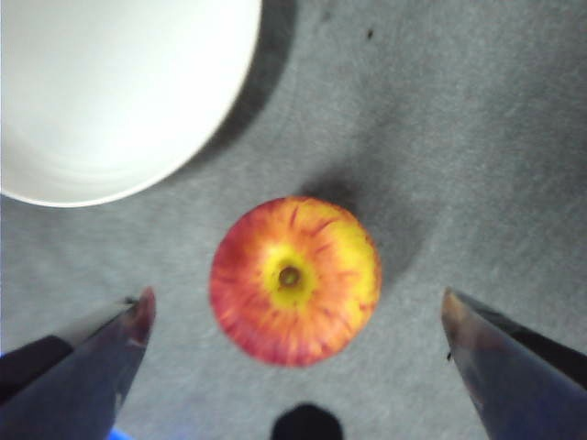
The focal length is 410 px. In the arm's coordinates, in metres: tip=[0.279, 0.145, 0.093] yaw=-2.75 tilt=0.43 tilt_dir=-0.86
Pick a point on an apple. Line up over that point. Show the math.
Apple: at (293, 280)
Where the gripper would land: (307, 290)
Error right in the image ≈ -0.005 m
Error up in the image ≈ 0.003 m
Image right, in the arm's axes = (cos(yaw), sin(yaw)) = (cos(-2.75), sin(-2.75)) = (-0.924, -0.382)
Image up, in the arm's axes = (-sin(yaw), cos(yaw)) = (0.382, -0.924)
Move = error right * image right + error up * image up = -0.005 * (-0.924, -0.382) + 0.003 * (0.382, -0.924) = (0.006, -0.001) m
Goal = tip + move = (0.279, 0.145) + (0.006, -0.001) = (0.285, 0.144) m
Distance to move = sqrt(0.006^2 + (-0.001)^2) = 0.006 m
Already lined up (within 0.02 m)? 0.006 < 0.02, so yes
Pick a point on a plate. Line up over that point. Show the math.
Plate: at (118, 93)
Where the gripper would land: (307, 290)
Error right in the image ≈ -0.113 m
Error up in the image ≈ 0.098 m
Image right, in the arm's axes = (cos(yaw), sin(yaw)) = (cos(-2.75), sin(-2.75)) = (-0.924, -0.382)
Image up, in the arm's axes = (-sin(yaw), cos(yaw)) = (0.382, -0.924)
Move = error right * image right + error up * image up = -0.113 * (-0.924, -0.382) + 0.098 * (0.382, -0.924) = (0.142, -0.047) m
Goal = tip + move = (0.279, 0.145) + (0.142, -0.047) = (0.421, 0.098) m
Distance to move = sqrt(0.142^2 + (-0.047)^2) = 0.150 m
Already lined up (within 0.02 m)? 0.150 >= 0.02, so no
